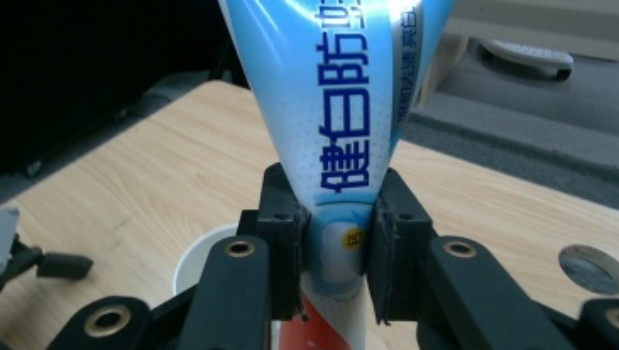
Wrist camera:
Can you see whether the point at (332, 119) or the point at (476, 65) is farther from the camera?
I think the point at (476, 65).

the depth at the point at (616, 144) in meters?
About 1.312 m.

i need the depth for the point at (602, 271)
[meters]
About 0.329 m.

